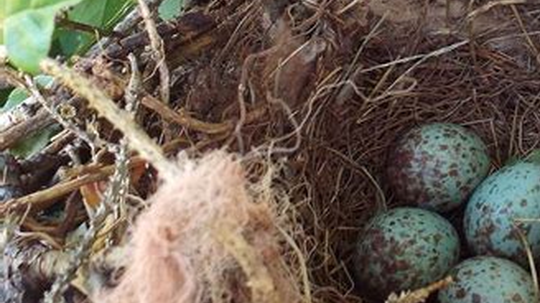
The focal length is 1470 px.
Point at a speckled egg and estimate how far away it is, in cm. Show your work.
Location: (404, 251)
Edge pixels: (354, 267), (455, 233)
Apparent span = √((455 − 354)² + (267 − 233)²) = 107 px
Physical span ≈ 2.5 cm
Distance from the camera = focal length × physical span ÷ apparent span = 1470 × 2.5 ÷ 107 = 34.3 cm
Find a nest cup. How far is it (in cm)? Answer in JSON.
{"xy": [415, 66], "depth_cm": 36.3}
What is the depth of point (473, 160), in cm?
35.7
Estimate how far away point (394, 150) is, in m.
0.362
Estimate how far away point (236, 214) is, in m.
0.246
